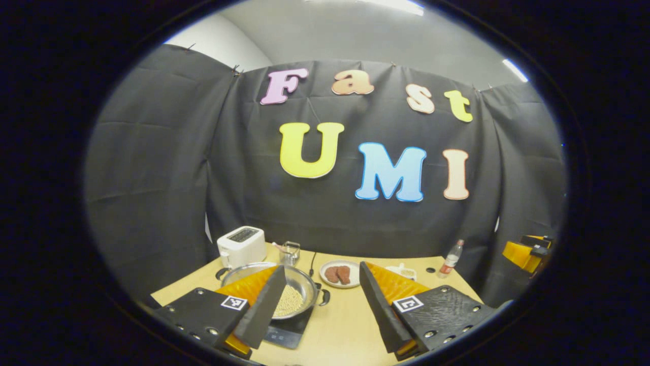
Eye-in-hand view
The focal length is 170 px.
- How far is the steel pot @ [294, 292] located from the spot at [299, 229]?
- Somewhere around 0.448 metres.
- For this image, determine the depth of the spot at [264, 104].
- That's 0.812 metres.
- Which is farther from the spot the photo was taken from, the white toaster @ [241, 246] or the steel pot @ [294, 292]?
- I think the white toaster.
